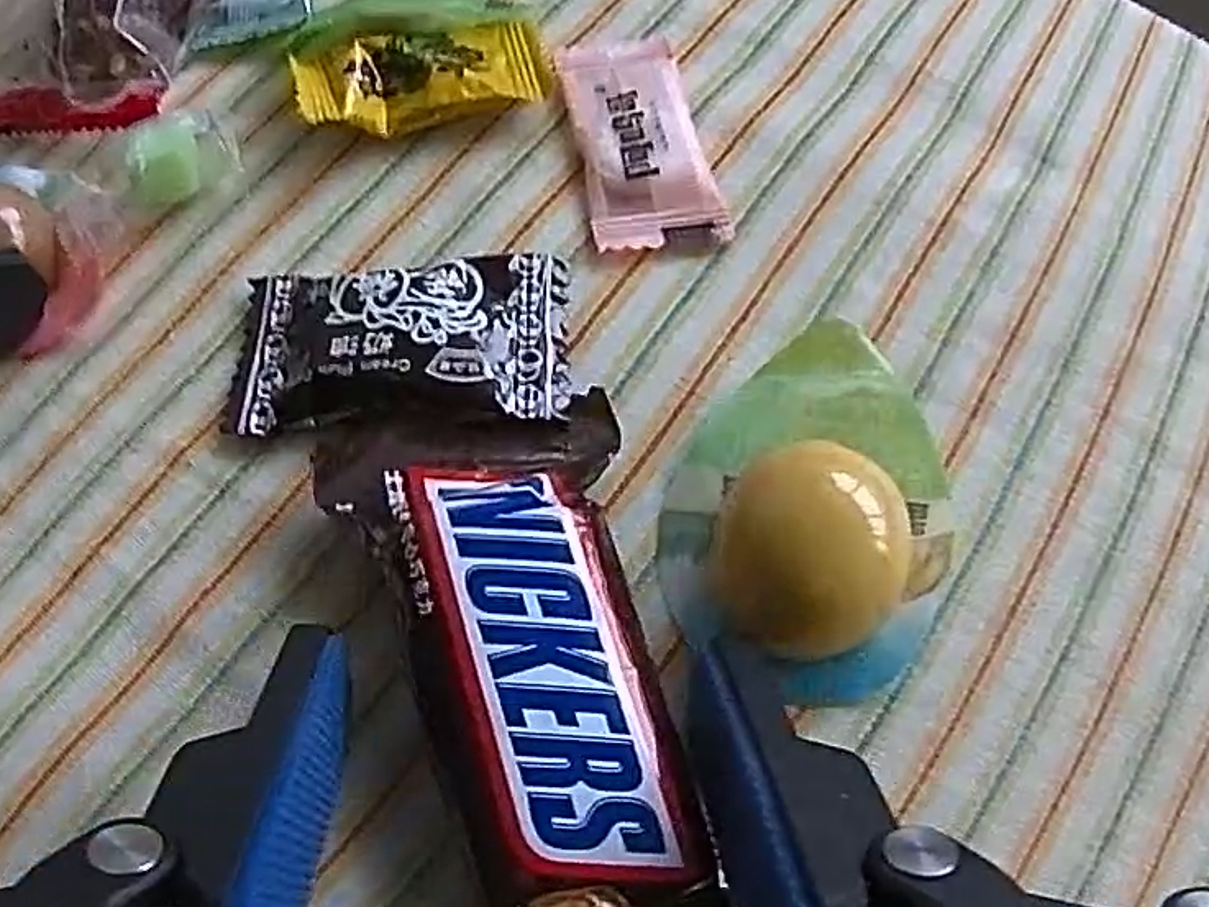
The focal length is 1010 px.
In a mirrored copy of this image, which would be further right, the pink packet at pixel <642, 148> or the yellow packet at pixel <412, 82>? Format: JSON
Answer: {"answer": "the yellow packet"}
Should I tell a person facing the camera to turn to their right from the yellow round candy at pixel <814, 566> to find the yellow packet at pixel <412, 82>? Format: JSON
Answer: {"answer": "yes"}
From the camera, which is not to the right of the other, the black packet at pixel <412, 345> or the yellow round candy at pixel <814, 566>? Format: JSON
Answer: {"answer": "the black packet"}
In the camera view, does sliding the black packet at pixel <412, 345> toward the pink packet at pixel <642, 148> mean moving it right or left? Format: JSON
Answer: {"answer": "right"}
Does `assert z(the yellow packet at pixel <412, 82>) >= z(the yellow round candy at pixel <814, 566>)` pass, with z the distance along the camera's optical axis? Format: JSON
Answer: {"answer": "yes"}
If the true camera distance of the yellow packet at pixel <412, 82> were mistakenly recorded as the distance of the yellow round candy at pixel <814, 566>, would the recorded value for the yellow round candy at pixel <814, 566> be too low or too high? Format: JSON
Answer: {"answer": "too high"}
